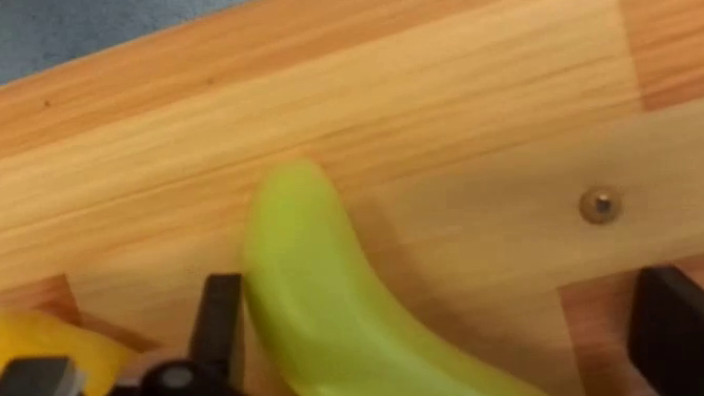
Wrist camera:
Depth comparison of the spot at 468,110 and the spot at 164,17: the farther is the spot at 164,17.
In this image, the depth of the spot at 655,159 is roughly 16.2cm.
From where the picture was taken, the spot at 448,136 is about 16.6cm away.
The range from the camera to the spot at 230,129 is 17.2cm.
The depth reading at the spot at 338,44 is 16.6cm.
